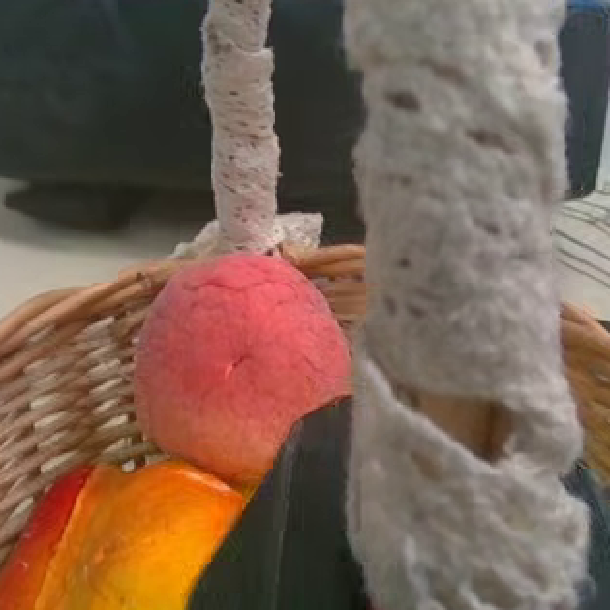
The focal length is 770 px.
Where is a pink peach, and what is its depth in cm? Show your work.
Position in the image: (243, 347)
Edge pixels: (154, 440), (310, 284)
Apparent size = √((310 − 154)² + (440 − 284)²) = 221 px
True size ≈ 5.2 cm
Distance from the camera = focal length × true size / apparent size = 770 × 5.2 / 221 = 18.1 cm
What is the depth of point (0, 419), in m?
0.21
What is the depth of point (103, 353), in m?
0.23
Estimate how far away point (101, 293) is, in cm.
22.5
